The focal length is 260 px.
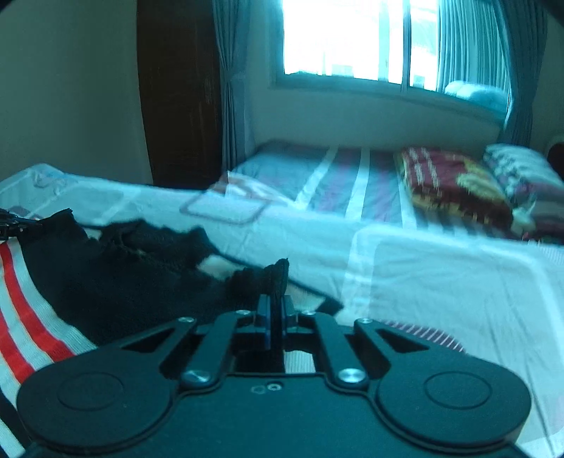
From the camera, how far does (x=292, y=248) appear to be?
290 millimetres

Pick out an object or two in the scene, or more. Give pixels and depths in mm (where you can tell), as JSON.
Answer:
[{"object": "bright window", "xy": [353, 39]}, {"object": "dark wooden wardrobe", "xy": [176, 92], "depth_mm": 1643}, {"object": "pillow", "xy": [525, 173]}, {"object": "dark red folded blanket", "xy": [451, 183], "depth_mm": 906}]

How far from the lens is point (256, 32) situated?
1.31 m

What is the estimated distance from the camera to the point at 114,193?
1.386 ft

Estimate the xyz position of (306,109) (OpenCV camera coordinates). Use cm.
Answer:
(18.1, -84.6, 155.0)

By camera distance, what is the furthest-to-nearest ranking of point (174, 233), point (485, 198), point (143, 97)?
point (143, 97) → point (485, 198) → point (174, 233)

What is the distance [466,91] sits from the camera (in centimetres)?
139.9

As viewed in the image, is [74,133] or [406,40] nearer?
[406,40]

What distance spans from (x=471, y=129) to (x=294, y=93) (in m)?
1.20

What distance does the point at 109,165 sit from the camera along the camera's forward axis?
1.77 metres

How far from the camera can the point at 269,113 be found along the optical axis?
1.61 metres

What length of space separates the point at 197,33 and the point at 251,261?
1920mm

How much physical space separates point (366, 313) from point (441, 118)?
5.540 feet

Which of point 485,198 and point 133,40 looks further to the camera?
point 133,40

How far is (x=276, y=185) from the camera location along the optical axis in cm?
106.5

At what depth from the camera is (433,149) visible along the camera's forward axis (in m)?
1.25

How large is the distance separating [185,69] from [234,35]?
0.51 meters

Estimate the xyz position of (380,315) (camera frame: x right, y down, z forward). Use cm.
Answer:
(8.9, 6.5, 21.1)
